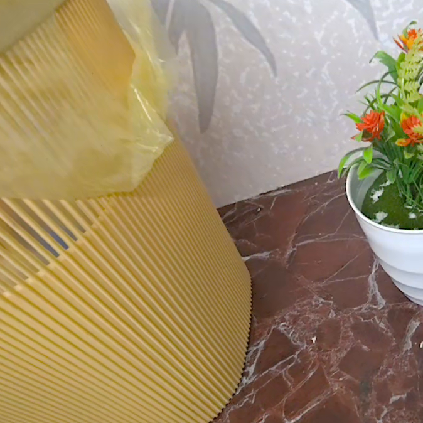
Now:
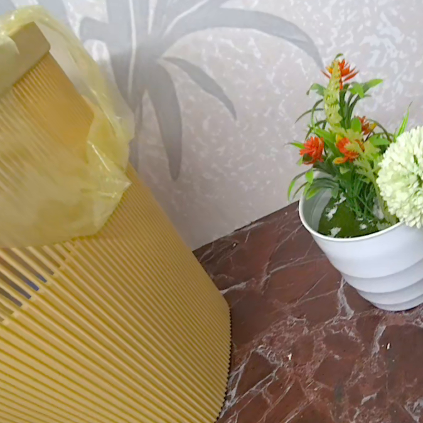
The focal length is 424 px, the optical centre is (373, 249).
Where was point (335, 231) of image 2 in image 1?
[380, 217]
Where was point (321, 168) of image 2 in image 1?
[377, 147]
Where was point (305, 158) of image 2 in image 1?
[363, 134]
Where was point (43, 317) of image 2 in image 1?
[70, 278]
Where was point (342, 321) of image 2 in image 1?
[372, 310]
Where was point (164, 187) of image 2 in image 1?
[191, 138]
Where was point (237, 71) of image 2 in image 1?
[284, 23]
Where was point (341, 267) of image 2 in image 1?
[382, 255]
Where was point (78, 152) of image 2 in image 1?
[120, 95]
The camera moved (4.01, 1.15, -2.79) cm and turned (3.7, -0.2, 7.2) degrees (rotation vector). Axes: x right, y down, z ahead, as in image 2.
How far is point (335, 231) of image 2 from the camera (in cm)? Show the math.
Same point in image 1: (380, 217)
Lens distortion: small
Corrected for the turn = (380, 217) rotated by (-3.7, 0.2, -7.2) degrees = (379, 244)
Disparity in x = 379 − 335 = 44 px
Pixels from centre = 379 − 373 = 6 px
Depth = (focal length × move right − pixels from centre × move ahead) / disparity = (424 × 4.01 − 6 × (-2.79)) / 44 = (1700.24 − (-16.74)) / 44 = 1716.98 / 44 = 39.0 cm
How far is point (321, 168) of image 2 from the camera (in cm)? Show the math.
Same point in image 1: (377, 147)
Lens distortion: small, but non-square pixels can throw off triangulation
Estimated depth ≈ 35.6 cm
